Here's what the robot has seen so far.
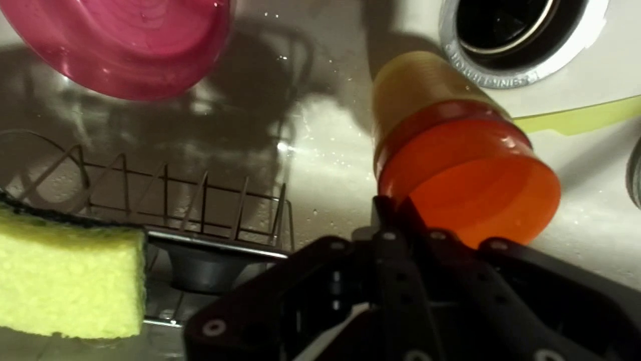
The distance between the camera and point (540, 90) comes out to 28.4 cm.
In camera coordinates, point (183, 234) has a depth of 16.5 cm.
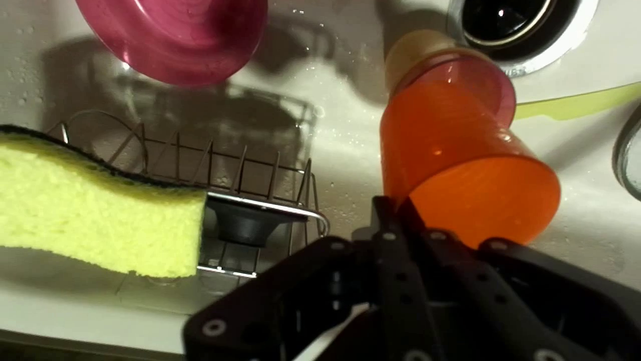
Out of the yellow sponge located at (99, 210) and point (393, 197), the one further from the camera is the yellow sponge located at (99, 210).
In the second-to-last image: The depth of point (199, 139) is 28.8 cm.
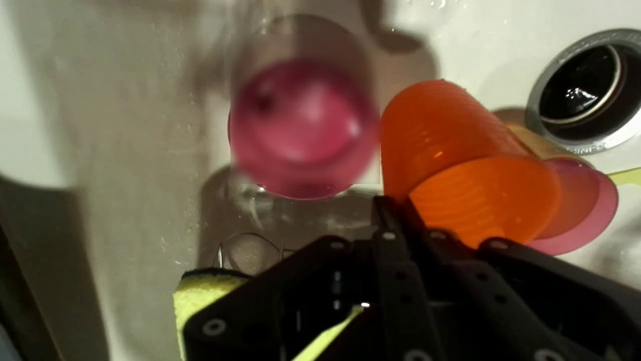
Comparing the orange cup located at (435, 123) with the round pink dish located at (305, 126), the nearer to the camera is the orange cup.
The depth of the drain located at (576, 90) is 33.1 cm.
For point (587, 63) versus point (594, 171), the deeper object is point (587, 63).
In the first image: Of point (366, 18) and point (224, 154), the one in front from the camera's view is point (366, 18).
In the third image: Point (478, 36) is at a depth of 29.3 cm.
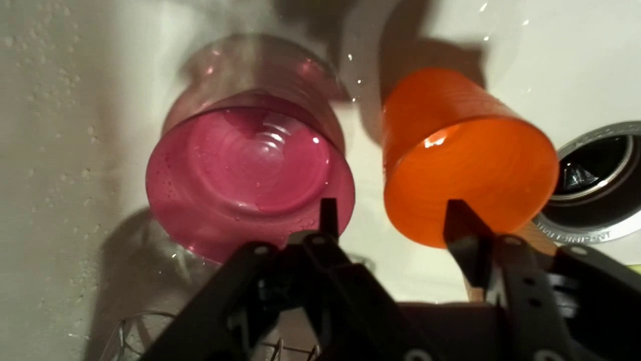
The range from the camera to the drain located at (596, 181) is 29.8 cm.
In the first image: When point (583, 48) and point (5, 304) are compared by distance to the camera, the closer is point (5, 304).
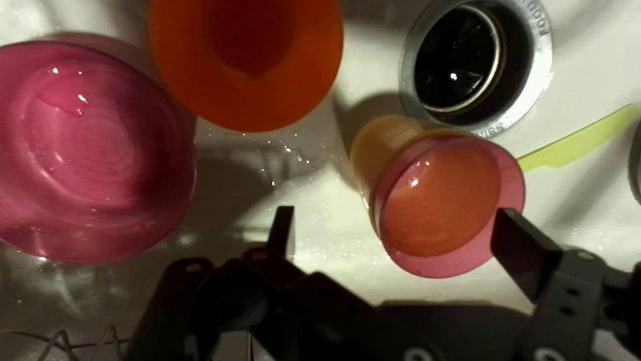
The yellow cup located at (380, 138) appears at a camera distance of 21.2 cm.
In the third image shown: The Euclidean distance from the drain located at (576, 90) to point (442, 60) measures 13.2 cm.
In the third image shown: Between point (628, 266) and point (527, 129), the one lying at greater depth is point (628, 266).
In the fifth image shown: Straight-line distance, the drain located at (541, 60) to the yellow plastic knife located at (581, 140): 7.7 cm.
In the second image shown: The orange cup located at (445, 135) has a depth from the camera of 15.5 cm.
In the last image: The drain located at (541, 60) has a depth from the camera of 26.3 cm.
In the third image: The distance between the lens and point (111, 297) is 21.7 cm.
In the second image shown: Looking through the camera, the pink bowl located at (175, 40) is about 28.8 cm away.
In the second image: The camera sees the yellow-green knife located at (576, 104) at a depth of 32.7 cm.
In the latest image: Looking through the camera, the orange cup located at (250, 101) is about 17.3 cm away.
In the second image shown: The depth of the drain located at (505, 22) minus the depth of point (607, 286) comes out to 20.3 cm.
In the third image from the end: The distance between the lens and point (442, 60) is 30.4 cm.
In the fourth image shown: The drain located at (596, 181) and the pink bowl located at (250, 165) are 27.5 cm apart.
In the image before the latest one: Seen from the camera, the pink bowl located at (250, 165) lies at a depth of 25.1 cm.
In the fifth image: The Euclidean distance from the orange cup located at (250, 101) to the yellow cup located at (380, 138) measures 7.9 cm.
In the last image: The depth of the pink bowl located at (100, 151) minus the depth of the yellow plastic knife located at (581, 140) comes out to -6.0 cm.
